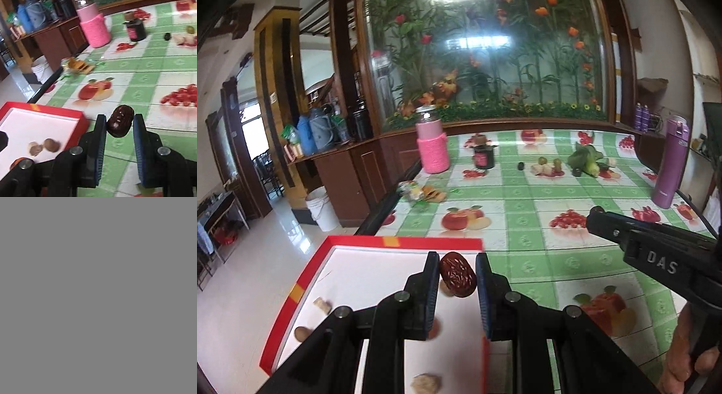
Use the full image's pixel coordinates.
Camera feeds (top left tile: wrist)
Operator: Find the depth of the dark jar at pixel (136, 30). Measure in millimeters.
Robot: around 477 mm
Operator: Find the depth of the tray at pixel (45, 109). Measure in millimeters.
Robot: around 313 mm
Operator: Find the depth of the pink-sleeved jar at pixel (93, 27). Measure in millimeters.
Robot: around 508 mm
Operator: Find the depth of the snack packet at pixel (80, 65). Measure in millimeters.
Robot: around 438 mm
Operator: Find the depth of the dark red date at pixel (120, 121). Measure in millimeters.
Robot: around 120 mm
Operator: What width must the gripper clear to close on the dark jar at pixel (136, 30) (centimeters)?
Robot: around 5.4 cm
